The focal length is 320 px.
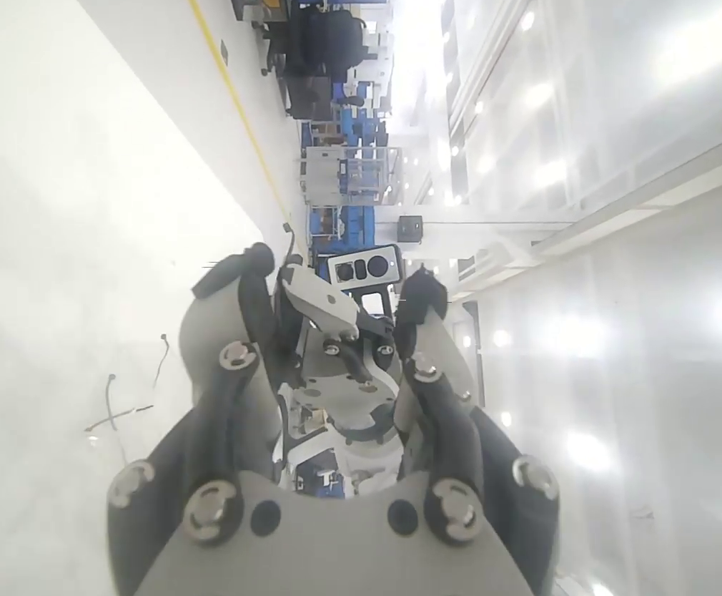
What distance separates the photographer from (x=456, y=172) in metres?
6.384

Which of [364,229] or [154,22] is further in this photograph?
[364,229]

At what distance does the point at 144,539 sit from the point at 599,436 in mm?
5651

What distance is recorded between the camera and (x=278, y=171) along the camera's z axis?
142.30 inches

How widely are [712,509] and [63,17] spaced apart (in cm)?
542.2

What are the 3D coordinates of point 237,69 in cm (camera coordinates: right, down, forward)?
(-93.3, -171.3, 229.9)

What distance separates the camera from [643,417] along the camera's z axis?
403.8cm

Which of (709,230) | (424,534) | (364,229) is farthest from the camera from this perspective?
(364,229)

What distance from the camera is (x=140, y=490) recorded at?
64 millimetres

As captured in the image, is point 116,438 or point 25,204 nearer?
point 25,204

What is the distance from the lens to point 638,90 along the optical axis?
3.984 meters

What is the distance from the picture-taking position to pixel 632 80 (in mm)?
4015

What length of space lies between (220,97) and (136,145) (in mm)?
2178

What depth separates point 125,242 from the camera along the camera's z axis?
1.023 feet

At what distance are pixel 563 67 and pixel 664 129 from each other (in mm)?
1789

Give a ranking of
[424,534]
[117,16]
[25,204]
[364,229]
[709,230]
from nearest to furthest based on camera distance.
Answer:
1. [424,534]
2. [25,204]
3. [117,16]
4. [709,230]
5. [364,229]

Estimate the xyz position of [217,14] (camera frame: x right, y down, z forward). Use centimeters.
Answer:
(-92.3, -181.2, 194.3)

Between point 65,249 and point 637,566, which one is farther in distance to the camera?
point 637,566

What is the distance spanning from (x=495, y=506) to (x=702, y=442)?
513.2cm

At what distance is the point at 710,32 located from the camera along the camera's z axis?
132.70 inches

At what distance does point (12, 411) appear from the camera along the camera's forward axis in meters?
0.207

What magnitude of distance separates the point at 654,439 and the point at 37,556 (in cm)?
533.4

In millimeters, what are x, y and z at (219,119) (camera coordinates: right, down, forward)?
(-944, -1182, 2023)
